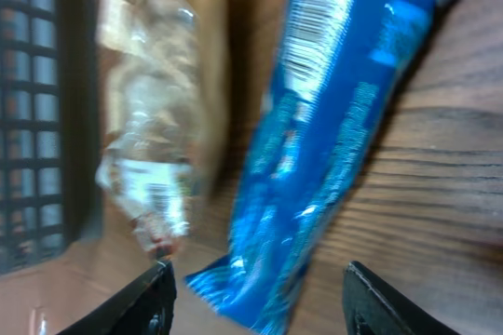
to reach the blue packet at (351, 41) the gripper should move how much each direction in its frame
I need it in inches. Digits only. Count right and down and forward as positive.
[+1.1, -2.7, +1.1]

